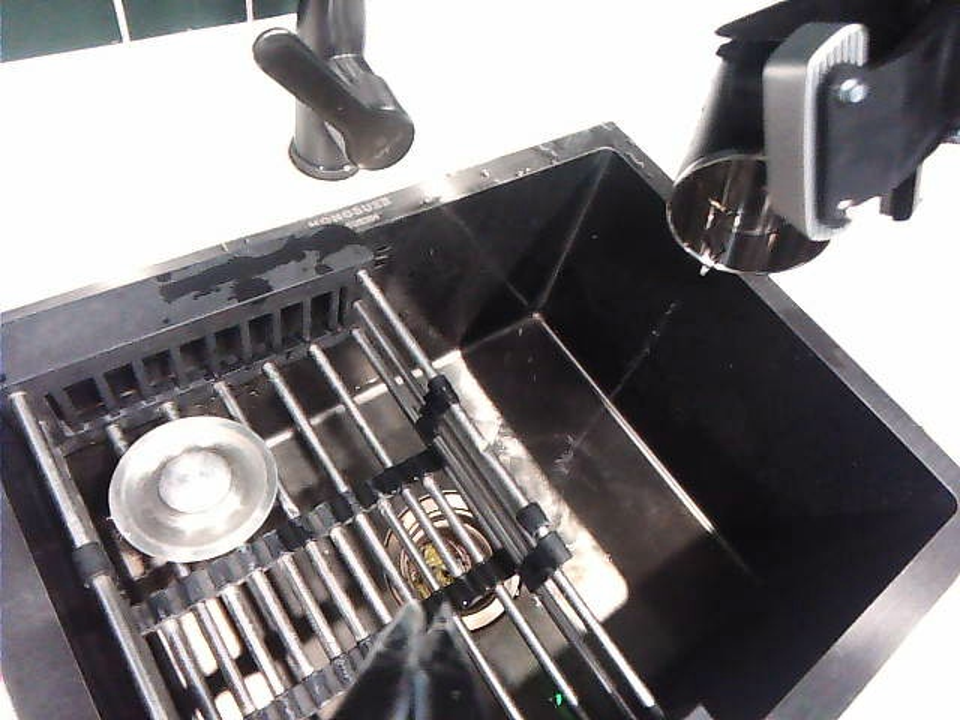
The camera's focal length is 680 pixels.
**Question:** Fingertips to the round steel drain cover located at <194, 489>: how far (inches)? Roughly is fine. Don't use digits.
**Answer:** thirteen inches

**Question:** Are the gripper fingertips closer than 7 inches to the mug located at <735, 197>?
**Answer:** no

